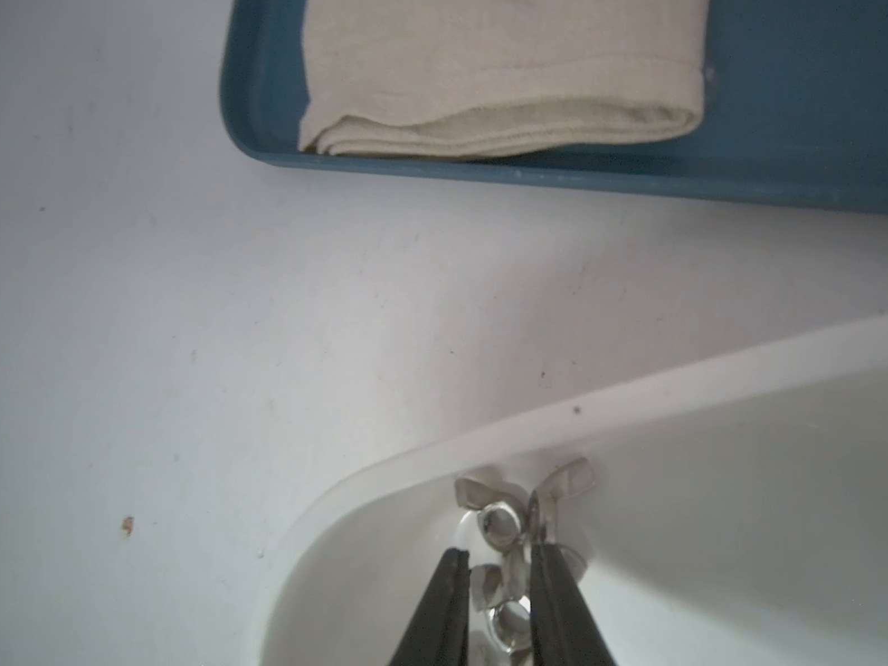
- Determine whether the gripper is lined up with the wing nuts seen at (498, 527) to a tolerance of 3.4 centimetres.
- yes
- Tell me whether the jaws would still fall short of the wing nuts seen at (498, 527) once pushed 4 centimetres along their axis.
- no
